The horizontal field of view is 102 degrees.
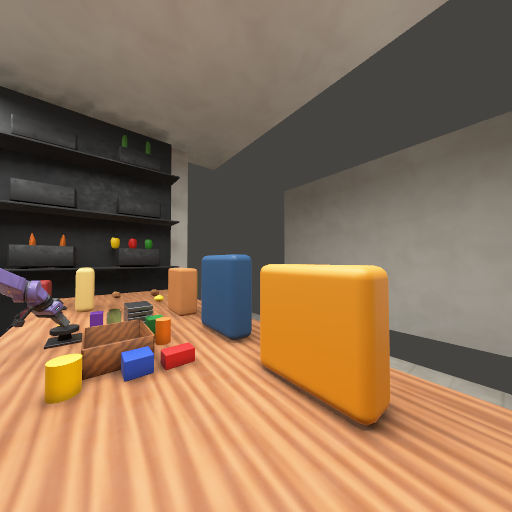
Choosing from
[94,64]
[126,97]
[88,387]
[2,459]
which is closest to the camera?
[2,459]

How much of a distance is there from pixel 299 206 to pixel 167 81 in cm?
357.9

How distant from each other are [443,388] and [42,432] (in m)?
0.96

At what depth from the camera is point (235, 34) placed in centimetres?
166.0

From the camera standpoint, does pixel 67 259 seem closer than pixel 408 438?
No

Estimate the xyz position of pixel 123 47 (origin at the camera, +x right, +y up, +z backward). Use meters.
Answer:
(-1.135, 1.787, -1.761)

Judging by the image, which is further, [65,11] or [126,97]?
[126,97]

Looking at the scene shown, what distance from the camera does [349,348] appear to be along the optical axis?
17.45 inches

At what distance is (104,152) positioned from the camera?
2.54 m

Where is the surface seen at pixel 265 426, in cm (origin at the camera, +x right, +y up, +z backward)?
(2.0, -36.2, -43.6)

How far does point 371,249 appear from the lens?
373.5 cm

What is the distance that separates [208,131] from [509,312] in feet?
14.78

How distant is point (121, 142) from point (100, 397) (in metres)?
3.11

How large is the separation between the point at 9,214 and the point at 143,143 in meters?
1.64

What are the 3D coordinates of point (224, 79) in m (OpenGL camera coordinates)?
(-0.318, 1.780, -2.072)

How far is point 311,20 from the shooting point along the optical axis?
5.131 feet

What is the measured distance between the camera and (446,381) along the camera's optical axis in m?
1.99

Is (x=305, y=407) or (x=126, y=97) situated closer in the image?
(x=305, y=407)

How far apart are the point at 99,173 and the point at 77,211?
0.68m

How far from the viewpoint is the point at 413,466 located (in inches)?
13.83

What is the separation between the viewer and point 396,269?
3427 millimetres

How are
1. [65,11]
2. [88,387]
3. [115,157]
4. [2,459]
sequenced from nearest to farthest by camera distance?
[2,459], [88,387], [65,11], [115,157]

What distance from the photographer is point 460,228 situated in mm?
2843
